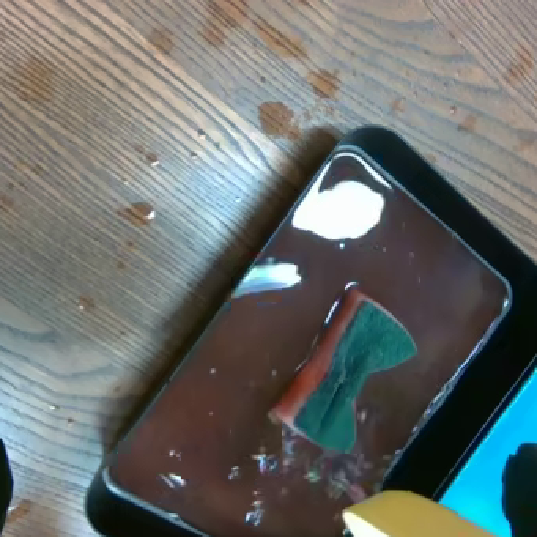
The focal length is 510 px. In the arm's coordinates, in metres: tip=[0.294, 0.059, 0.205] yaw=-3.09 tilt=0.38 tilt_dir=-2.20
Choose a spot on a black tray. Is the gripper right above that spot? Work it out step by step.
Black tray: pixel (446, 268)
Spot straight below the gripper: (167, 282)
Gap right in the picture ≈ 0.183 m
Gap up in the picture ≈ 0.006 m
Picture right, in the arm's axes = (cos(yaw), sin(yaw)) = (cos(-3.09), sin(-3.09)) = (-0.999, -0.052)
Picture up, in the arm's axes = (-sin(yaw), cos(yaw)) = (0.052, -0.999)
Move = gap right * picture right + gap up * picture up = 0.183 * (-0.999, -0.052) + 0.006 * (0.052, -0.999) = (-0.183, -0.016) m
Target = tip + move = (0.294, 0.059) + (-0.183, -0.016) = (0.111, 0.043) m
Length of the move = sqrt((-0.183)^2 + (-0.016)^2) = 0.184 m
Lined up (within 0.02 m)? 0.184 >= 0.02, so no
